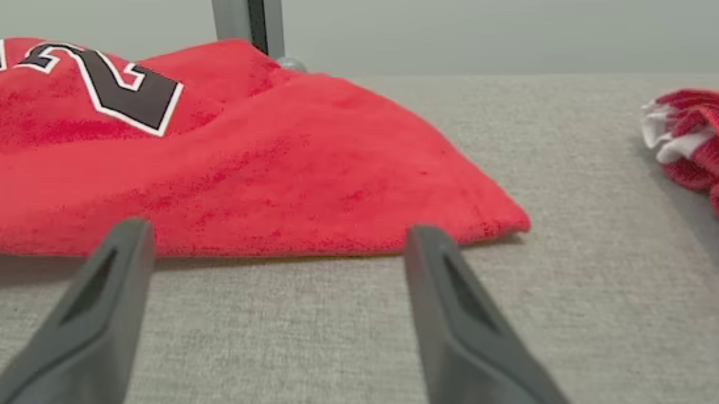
Question: Would pixel [150, 205] be more than 10 cm from the camera in this shot?
Answer: yes

Question: Pixel [33, 15] vs pixel [707, 109]: is the first one farther from the camera?
Answer: yes

Question: How far does the camera sit from pixel [59, 244]? Give it in cm. Tell me briefly.
Answer: Estimated at 21.0 cm.

Question: Between pixel [707, 109] and pixel [150, 205], what's the distance? Give it in cm. Tell me briefly.
Answer: 20.4 cm

